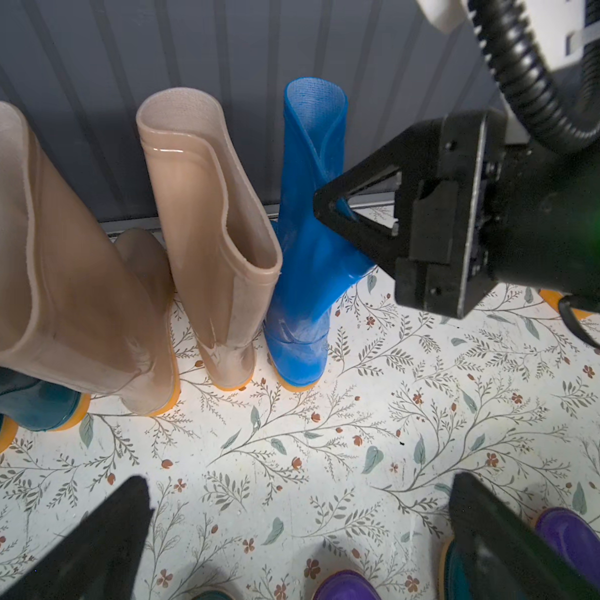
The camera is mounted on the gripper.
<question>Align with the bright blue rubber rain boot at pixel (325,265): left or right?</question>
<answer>Right</answer>
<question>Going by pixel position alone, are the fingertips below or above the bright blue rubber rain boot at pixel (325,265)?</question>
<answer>Below</answer>
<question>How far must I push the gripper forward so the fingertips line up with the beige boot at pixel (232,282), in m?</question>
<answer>0.121 meters</answer>
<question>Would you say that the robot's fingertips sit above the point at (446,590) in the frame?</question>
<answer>Yes</answer>
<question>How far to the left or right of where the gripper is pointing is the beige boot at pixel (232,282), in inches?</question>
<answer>1.5 inches to the left</answer>
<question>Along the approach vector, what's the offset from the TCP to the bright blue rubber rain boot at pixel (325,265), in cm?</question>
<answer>13.7 centimeters</answer>
